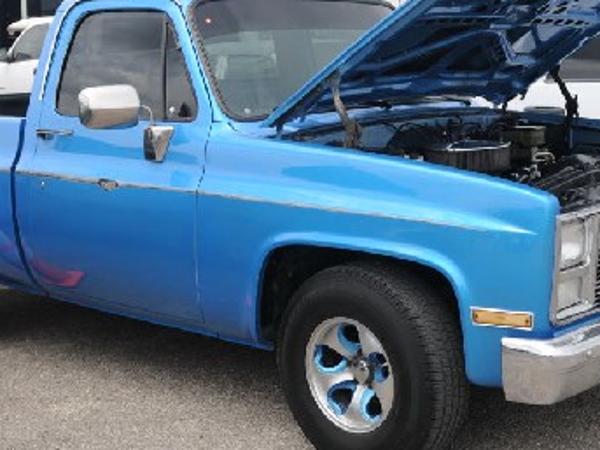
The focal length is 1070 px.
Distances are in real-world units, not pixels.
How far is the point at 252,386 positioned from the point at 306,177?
149cm

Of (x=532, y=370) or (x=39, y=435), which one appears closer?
(x=532, y=370)

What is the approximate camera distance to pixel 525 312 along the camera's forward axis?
11.8ft

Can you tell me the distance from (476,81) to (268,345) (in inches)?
71.3

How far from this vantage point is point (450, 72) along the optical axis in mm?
5167

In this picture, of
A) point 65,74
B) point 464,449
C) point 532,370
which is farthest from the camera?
point 65,74

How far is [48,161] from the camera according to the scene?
510 centimetres

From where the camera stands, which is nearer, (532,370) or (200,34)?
(532,370)

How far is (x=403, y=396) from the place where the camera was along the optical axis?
153 inches

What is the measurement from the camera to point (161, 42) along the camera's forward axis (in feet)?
15.7

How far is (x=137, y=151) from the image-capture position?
185 inches

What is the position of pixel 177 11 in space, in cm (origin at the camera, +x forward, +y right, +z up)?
(473, -54, 95)

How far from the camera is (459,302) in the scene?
3.72 metres

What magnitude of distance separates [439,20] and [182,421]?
209cm

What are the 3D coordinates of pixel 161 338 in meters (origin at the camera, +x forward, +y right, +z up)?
(6.07, -0.78, -0.65)

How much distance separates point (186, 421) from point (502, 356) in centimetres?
171

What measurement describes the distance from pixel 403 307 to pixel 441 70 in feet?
5.40

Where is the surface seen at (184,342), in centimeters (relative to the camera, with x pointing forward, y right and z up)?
(599, -65, -66)

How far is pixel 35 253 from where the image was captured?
522cm

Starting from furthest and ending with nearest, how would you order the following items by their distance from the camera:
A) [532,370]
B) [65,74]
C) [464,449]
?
[65,74], [464,449], [532,370]

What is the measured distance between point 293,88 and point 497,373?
67.0 inches

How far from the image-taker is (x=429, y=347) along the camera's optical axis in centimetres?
380

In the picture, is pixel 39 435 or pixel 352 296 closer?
pixel 352 296
